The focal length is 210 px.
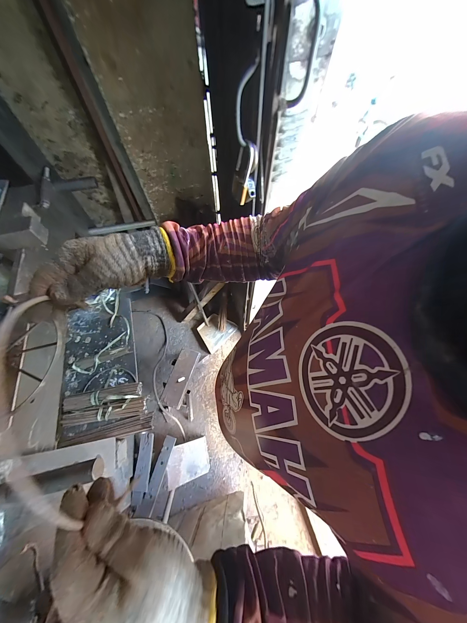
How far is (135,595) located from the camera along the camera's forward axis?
16.7cm

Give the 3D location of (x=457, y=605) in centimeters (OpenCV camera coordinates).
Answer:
(11.8, 15.6, 11.3)

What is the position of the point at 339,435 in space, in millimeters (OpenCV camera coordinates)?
(85, 100, 172)

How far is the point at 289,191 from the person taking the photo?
541mm

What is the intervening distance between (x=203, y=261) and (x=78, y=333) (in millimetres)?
995

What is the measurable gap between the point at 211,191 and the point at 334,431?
3.602 ft

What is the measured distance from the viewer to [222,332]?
1.415 metres

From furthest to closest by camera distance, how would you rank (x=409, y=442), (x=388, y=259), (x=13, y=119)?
(x=13, y=119) > (x=388, y=259) > (x=409, y=442)

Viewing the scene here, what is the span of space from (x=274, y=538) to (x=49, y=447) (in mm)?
1112

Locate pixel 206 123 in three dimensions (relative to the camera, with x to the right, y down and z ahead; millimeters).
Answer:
(-97, -683, 774)

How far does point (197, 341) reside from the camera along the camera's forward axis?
4.547ft

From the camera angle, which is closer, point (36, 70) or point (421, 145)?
point (421, 145)

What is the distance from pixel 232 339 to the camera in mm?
1410

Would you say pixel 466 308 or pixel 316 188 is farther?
pixel 316 188

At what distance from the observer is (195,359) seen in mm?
1070

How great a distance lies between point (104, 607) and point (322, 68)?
708mm

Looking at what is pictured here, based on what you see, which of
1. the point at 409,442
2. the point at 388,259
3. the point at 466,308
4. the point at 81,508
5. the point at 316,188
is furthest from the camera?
the point at 316,188

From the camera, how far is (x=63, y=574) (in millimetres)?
162

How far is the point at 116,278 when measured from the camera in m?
0.263

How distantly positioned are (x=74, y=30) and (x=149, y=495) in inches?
58.46

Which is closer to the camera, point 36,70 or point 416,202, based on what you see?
point 416,202

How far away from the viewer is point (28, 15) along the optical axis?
1.881 feet

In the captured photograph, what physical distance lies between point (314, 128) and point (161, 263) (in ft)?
1.460
